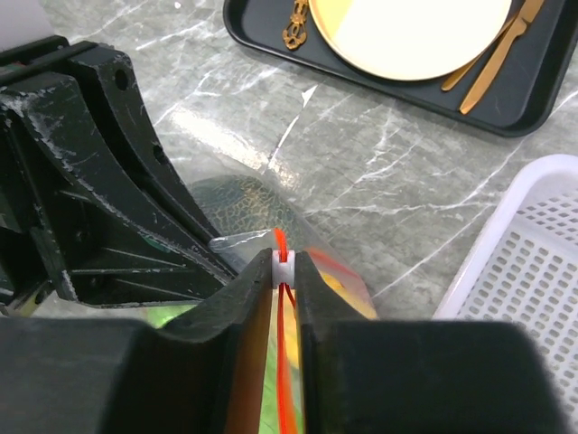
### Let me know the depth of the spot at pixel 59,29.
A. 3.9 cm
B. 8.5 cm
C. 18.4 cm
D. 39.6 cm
D

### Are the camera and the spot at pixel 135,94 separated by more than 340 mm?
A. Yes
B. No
B

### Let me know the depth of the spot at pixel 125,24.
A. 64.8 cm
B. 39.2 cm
B

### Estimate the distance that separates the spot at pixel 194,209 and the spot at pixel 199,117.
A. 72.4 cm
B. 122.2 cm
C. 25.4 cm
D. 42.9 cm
C

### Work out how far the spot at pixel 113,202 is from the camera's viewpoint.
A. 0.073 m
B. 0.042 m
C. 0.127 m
C

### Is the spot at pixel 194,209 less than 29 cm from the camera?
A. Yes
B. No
A

